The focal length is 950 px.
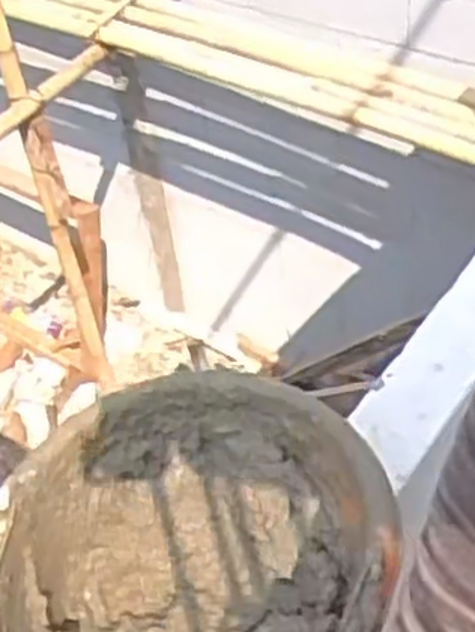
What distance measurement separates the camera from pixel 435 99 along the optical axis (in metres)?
2.69

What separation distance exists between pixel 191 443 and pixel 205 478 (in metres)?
0.03

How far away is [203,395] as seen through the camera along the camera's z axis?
2.151 feet

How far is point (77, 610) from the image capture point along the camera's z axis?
2.099ft

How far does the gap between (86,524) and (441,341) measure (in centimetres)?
40.1

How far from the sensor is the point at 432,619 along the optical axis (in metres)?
0.36

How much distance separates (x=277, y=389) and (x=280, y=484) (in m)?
0.06

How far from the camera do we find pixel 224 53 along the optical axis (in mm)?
2876

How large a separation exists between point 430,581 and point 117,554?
1.121ft

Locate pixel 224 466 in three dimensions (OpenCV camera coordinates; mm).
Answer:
(-9, 104, 661)

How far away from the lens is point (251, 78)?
284.7 centimetres

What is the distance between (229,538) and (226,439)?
7.0 centimetres

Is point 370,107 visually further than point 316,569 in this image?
Yes

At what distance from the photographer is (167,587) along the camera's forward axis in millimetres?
667

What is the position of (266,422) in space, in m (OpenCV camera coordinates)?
(0.020, 0.072, 0.648)

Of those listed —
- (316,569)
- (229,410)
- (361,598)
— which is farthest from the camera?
(229,410)

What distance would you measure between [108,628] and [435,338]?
41.6cm

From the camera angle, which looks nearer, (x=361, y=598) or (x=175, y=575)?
(x=361, y=598)

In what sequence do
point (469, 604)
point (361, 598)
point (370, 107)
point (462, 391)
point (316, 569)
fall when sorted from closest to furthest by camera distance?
point (469, 604)
point (361, 598)
point (316, 569)
point (462, 391)
point (370, 107)

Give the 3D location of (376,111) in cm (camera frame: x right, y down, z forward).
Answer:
(39.1, -57.5, 265.8)

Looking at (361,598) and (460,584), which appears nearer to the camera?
(460,584)

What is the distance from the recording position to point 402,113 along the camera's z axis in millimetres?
2660

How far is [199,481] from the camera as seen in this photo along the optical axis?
671mm
